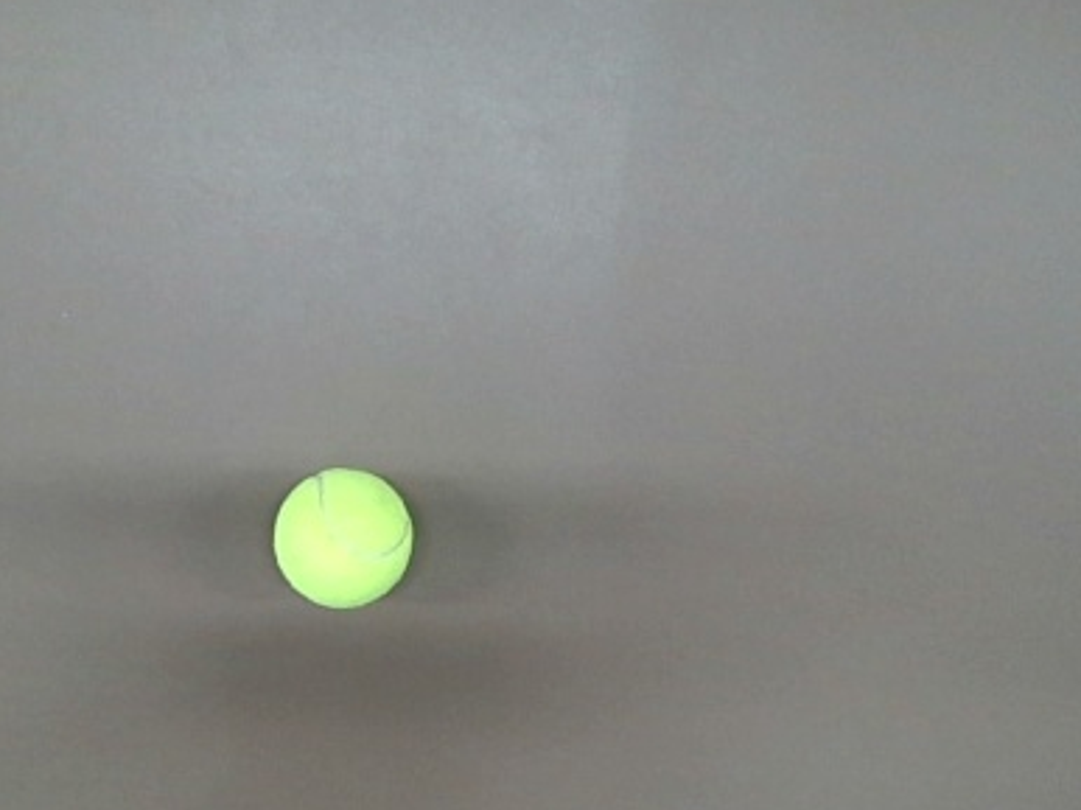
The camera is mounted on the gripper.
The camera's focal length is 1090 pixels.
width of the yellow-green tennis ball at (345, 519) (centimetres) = 6.0
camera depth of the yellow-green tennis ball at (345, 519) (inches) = 18.2
